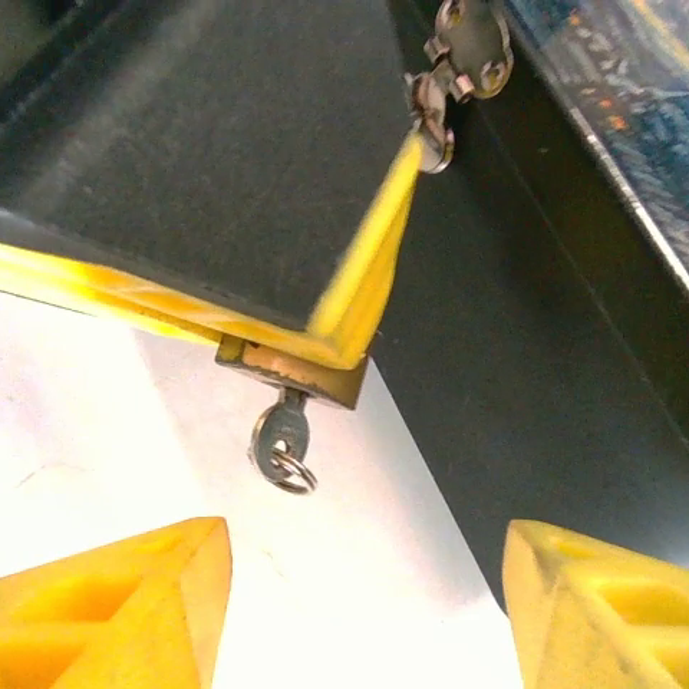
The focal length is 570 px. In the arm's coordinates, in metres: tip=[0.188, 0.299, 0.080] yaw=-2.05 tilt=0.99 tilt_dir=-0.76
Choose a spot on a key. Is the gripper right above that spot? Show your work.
Key: at (282, 438)
Spot straight below the gripper: (267, 575)
Error right in the image ≈ -0.015 m (as if seen from straight overhead; perspective puts the point's pixel right of the landing spot)
Error up in the image ≈ 0.018 m
Image right, in the arm's axes = (cos(yaw), sin(yaw)) = (cos(-2.05), sin(-2.05)) = (-0.461, -0.887)
Image up, in the arm's axes = (-sin(yaw), cos(yaw)) = (0.887, -0.461)
Move = error right × image right + error up × image up = -0.015 × (-0.461, -0.887) + 0.018 × (0.887, -0.461) = (0.023, 0.005) m
Goal = tip + move = (0.188, 0.299) + (0.023, 0.005) = (0.211, 0.304) m
Distance to move = √(0.023² + 0.005²) = 0.024 m
Lined up (within 0.02 m)? 0.024 ≥ 0.02, so no
